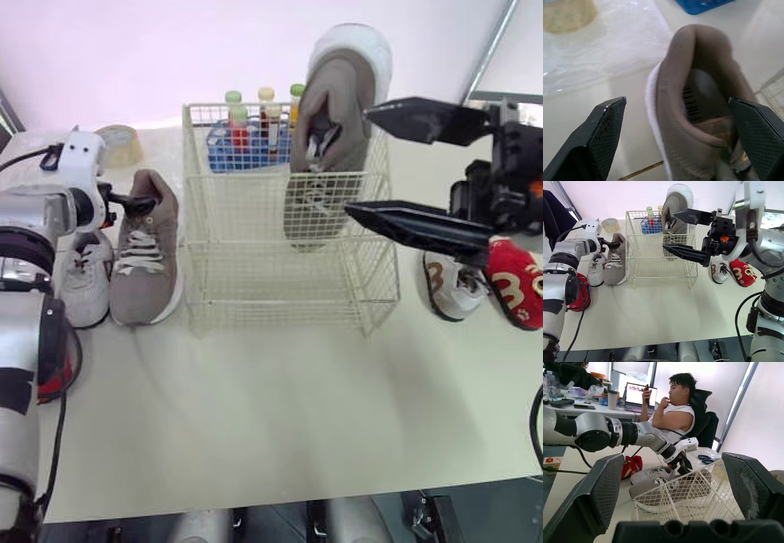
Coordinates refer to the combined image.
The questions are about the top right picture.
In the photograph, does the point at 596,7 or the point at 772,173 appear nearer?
the point at 772,173

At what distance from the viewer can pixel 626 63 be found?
0.688ft

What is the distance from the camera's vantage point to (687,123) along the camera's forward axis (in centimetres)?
9.1

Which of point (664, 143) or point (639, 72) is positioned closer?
point (664, 143)

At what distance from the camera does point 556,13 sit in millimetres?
235

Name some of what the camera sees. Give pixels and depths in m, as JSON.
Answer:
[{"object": "taupe shoe", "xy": [693, 49], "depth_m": 0.110}]

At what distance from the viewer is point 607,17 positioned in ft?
0.839

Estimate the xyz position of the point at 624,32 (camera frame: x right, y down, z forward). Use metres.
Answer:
(-0.065, -0.096, 0.239)

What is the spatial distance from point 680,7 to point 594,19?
0.518 ft

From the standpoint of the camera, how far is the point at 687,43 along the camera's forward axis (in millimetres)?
105

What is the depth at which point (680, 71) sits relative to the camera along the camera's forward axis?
107 mm

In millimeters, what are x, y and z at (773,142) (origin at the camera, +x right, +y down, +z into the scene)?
(45, 21, 62)

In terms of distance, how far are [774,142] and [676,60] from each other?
7.4 cm

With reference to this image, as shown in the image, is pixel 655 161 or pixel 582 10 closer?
pixel 655 161

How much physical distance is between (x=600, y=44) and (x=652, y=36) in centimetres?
8.1

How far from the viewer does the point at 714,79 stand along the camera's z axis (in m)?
0.126

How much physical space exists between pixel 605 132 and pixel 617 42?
0.189 meters

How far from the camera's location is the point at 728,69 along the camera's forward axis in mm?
112
